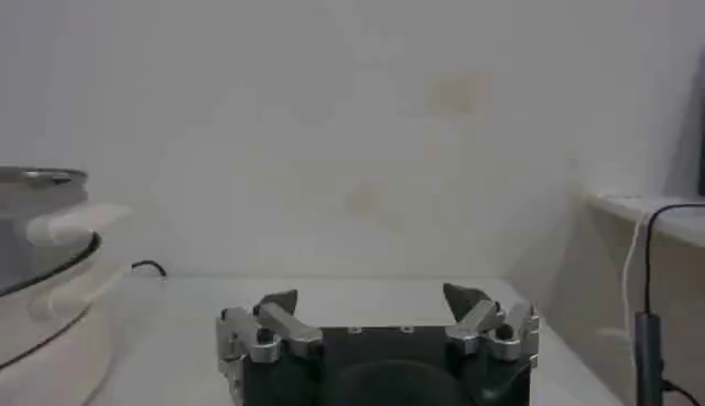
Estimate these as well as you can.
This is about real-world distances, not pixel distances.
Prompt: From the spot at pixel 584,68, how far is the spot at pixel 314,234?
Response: 52.0 centimeters.

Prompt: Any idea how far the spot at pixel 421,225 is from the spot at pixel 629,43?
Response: 43.7 centimeters.

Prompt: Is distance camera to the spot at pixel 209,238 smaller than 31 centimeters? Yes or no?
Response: No.

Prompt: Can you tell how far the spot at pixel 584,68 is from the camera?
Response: 57.0 centimeters.

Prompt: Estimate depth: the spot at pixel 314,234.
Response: 63.5 centimeters.

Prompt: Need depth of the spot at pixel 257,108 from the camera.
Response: 58.0 centimeters.

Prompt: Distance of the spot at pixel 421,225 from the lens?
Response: 63.2 centimeters.

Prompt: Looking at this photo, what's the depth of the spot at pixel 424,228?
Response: 63.4 centimeters.

